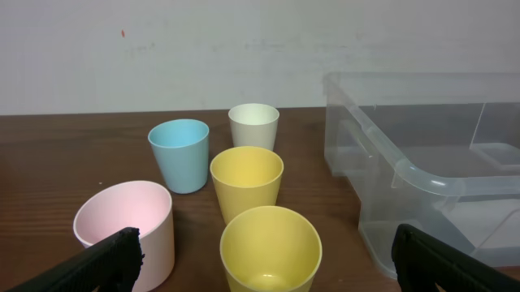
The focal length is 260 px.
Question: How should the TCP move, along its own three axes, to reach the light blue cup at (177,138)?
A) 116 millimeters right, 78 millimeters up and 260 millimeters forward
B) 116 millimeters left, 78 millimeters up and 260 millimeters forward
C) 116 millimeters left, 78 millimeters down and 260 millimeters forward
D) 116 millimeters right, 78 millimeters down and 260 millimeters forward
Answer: C

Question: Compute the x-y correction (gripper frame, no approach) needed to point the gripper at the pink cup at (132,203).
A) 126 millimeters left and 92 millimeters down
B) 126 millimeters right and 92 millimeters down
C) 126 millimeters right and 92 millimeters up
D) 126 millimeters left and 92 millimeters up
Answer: A

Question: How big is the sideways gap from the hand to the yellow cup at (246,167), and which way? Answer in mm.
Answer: 18 millimeters left.

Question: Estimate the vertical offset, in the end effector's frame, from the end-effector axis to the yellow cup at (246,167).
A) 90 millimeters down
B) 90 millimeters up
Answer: A

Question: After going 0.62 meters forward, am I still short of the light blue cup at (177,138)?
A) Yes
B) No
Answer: B

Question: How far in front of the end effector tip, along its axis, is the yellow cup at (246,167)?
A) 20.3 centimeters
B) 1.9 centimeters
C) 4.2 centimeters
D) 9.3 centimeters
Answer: A

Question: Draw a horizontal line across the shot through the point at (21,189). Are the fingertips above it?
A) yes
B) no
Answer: B

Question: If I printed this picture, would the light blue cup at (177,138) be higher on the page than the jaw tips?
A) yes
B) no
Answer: A

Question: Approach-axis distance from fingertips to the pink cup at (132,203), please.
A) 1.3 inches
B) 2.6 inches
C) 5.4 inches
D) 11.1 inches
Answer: C

